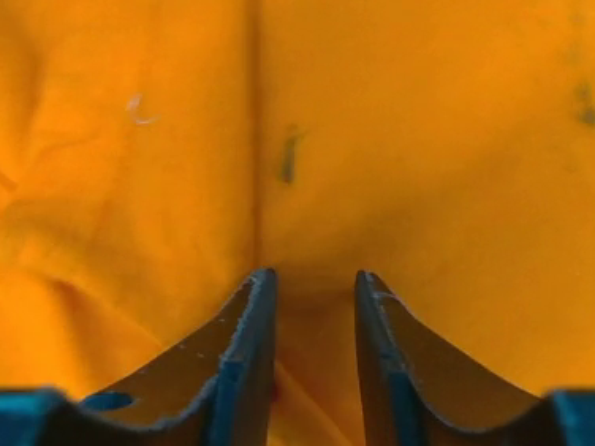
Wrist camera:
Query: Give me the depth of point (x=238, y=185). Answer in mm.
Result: 147 millimeters
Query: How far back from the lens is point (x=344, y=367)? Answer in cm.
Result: 15.3 centimeters
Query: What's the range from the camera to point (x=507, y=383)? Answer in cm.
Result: 8.2 centimeters
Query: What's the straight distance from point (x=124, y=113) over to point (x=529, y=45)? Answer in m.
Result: 0.101 meters
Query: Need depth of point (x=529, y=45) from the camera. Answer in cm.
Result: 15.3 centimeters
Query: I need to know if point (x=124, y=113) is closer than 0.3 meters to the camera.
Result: yes
